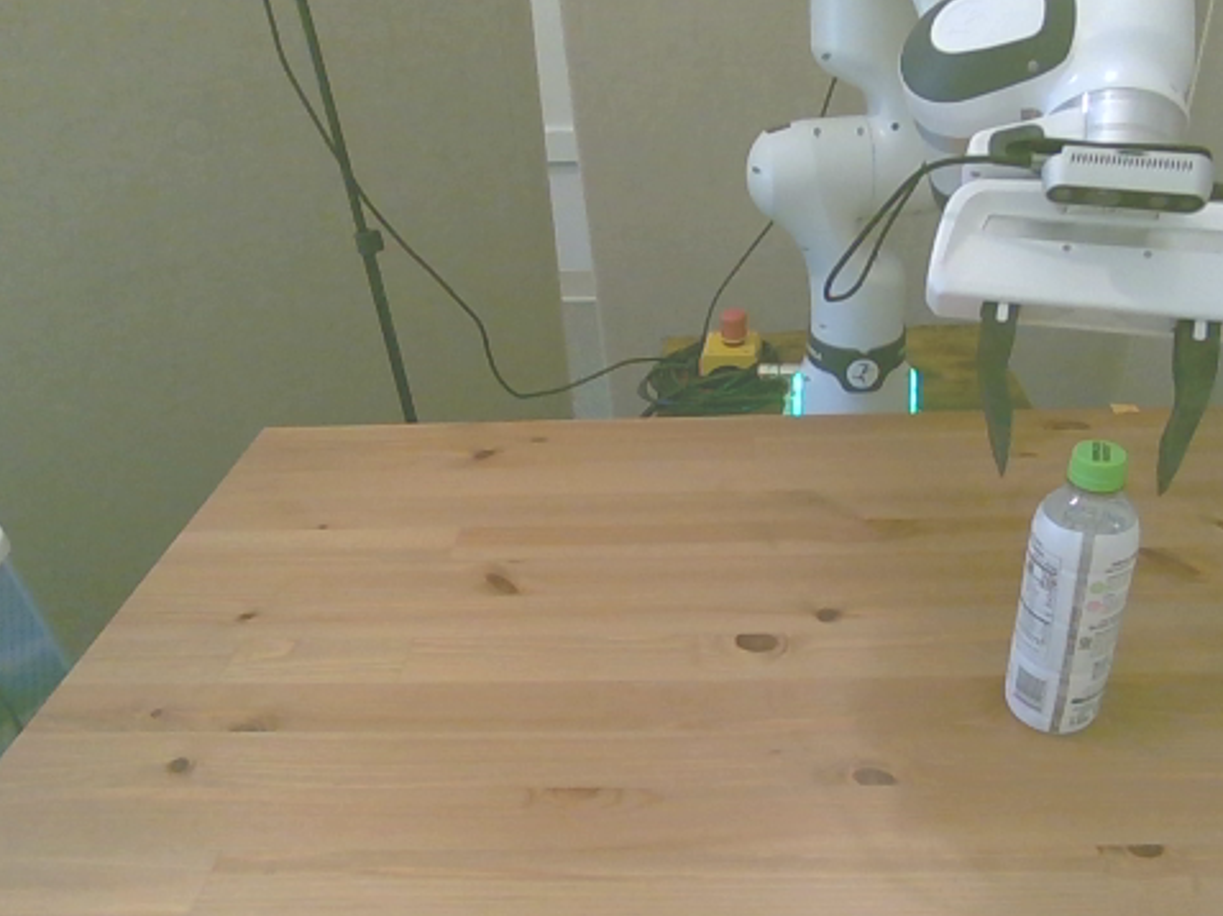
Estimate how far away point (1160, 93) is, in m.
0.57
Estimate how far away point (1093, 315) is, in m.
0.59
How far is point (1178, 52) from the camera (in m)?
0.58
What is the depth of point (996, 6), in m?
0.60
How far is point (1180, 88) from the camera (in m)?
0.58
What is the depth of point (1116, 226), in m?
0.58
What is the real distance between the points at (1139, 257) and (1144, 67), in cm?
11.2
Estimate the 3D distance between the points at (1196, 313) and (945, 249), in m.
0.14
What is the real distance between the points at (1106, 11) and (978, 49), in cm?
7.5
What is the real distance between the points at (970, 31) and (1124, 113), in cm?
11.0
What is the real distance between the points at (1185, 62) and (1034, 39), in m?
0.09
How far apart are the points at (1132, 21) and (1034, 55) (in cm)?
5.6
